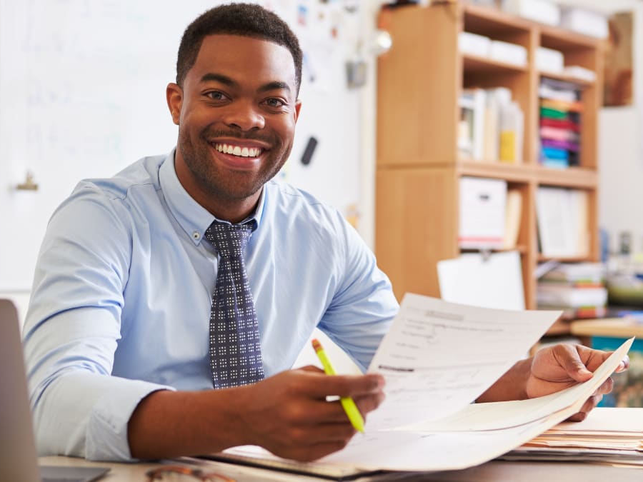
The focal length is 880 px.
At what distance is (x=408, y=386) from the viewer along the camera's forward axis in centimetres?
84

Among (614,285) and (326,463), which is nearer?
(326,463)

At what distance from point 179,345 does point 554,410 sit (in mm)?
572

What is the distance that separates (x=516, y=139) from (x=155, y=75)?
1729mm

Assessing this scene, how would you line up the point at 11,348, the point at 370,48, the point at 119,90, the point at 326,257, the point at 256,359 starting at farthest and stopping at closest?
1. the point at 370,48
2. the point at 119,90
3. the point at 326,257
4. the point at 256,359
5. the point at 11,348

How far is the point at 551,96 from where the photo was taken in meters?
4.13

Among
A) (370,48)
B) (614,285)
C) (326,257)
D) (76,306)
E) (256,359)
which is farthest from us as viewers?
(614,285)

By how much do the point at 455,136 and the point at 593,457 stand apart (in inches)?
102

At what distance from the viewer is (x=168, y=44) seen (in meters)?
2.85

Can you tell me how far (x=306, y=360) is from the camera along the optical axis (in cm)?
319

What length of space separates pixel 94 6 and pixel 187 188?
135cm

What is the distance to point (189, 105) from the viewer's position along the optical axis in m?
1.48

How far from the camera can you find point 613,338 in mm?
2956

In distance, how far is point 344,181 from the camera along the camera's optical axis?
3523 mm

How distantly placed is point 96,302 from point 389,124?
2.67 meters

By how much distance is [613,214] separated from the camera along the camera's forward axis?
15.5 ft

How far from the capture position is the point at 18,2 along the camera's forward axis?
2388 millimetres

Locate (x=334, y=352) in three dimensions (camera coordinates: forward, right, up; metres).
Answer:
(3.41, 0.05, -0.43)

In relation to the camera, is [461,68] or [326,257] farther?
[461,68]

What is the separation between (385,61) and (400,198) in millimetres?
575

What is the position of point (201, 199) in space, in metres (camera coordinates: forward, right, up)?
(1.48, -0.20, 0.07)

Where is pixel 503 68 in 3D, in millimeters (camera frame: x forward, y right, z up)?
(3872, 793, 754)

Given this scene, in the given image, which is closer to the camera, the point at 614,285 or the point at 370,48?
the point at 370,48
